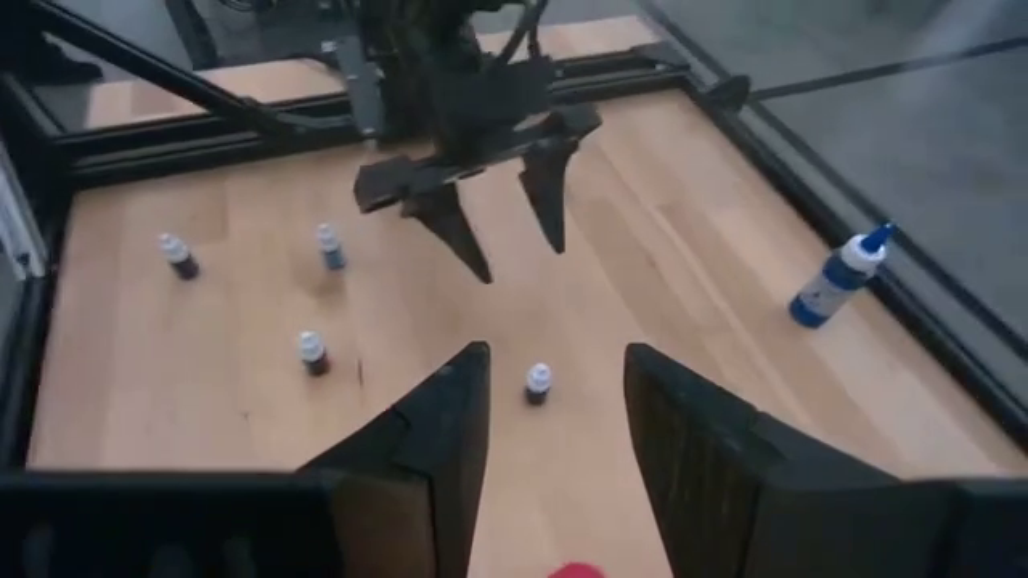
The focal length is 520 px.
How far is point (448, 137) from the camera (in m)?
0.34
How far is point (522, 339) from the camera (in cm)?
44.9
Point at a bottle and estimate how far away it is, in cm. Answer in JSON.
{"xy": [852, 265], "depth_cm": 41.3}
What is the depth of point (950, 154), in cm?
215.3
